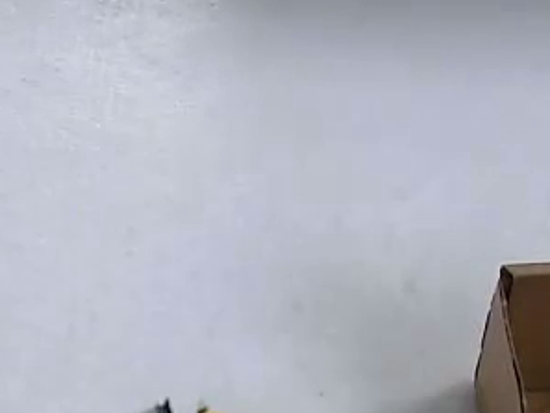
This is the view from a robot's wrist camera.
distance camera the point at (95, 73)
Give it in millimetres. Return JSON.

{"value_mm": 374}

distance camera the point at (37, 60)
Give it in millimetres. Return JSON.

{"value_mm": 383}

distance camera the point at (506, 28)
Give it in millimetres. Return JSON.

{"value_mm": 386}

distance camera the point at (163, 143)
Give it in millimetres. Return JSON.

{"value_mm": 337}

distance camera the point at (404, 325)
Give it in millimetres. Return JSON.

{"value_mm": 267}

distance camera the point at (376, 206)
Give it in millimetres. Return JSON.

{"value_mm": 307}

